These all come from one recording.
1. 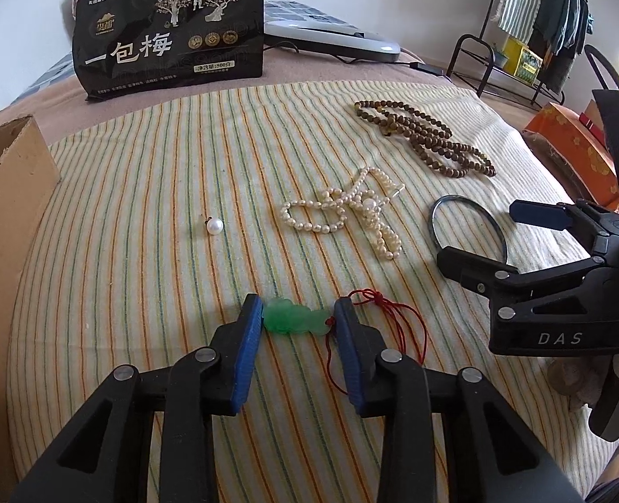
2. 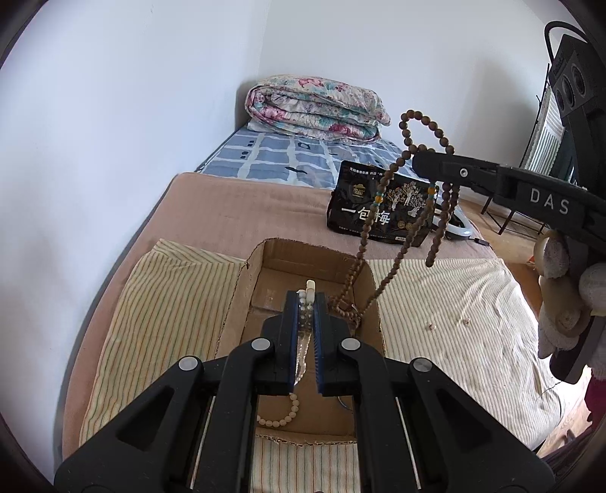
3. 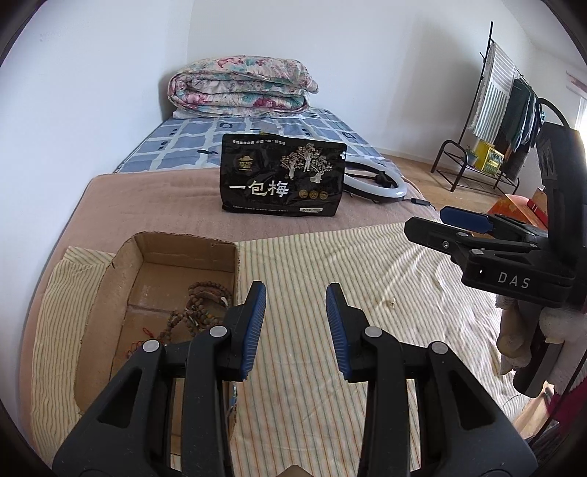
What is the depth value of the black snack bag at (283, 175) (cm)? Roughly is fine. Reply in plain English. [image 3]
Around 42 centimetres.
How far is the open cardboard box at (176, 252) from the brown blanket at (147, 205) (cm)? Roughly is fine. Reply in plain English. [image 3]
Roughly 20 centimetres in a straight line.
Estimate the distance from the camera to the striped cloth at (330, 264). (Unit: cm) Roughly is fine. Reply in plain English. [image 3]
It's 37 centimetres away.
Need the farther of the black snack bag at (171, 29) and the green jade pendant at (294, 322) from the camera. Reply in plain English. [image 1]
The black snack bag lies farther out.
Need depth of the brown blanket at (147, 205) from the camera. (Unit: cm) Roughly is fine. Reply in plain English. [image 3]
Depth: 41 centimetres.
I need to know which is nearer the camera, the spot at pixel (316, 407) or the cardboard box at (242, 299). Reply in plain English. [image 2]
Looks like the spot at pixel (316, 407).
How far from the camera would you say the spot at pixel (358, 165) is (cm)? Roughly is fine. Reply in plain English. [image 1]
About 19 centimetres from the camera.
